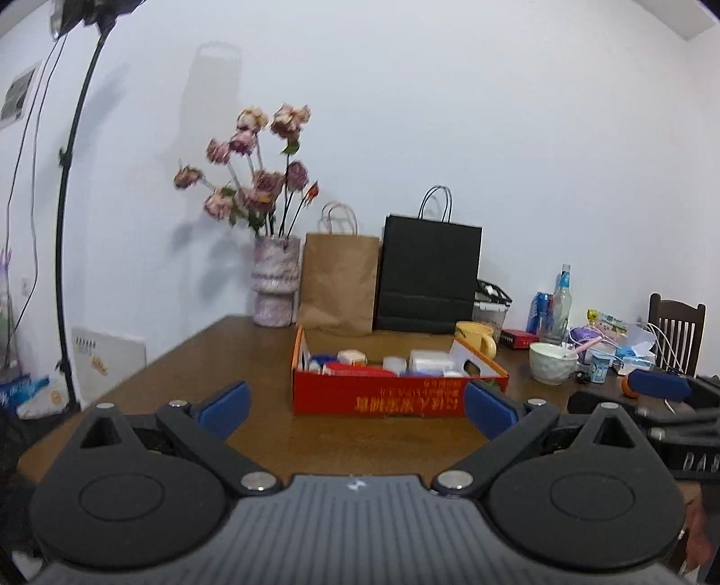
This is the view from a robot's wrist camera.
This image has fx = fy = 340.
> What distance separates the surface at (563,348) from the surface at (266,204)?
About 771 millimeters, straight-line.
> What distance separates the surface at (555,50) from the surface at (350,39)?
About 745 millimeters, straight-line.
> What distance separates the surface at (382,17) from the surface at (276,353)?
About 1074 millimeters, straight-line.
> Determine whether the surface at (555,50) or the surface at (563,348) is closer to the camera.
I'd say the surface at (563,348).
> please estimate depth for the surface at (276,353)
I'd say 674 millimeters.
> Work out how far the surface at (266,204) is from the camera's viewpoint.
Around 732 millimeters.
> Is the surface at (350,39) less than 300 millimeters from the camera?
no
